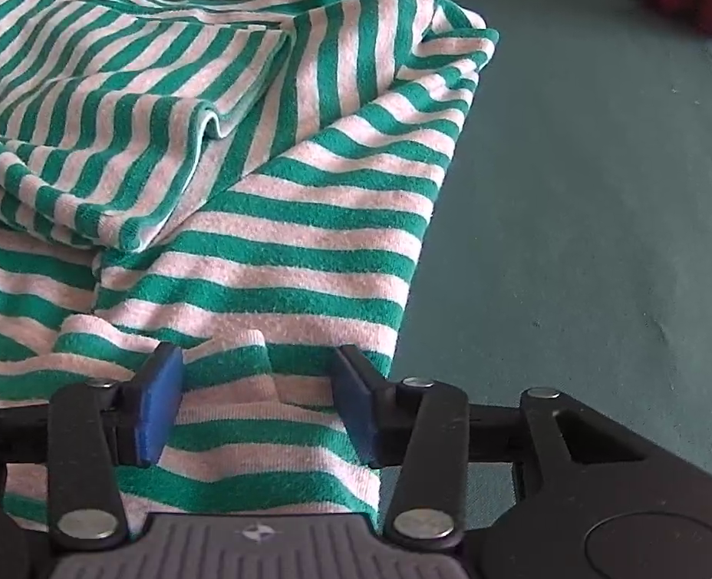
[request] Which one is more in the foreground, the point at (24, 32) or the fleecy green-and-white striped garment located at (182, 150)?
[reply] fleecy green-and-white striped garment located at (182, 150)
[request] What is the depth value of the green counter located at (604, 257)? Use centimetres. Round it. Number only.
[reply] 20
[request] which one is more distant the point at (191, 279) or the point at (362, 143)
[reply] point at (362, 143)
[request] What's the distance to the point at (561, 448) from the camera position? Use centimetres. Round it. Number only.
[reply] 8
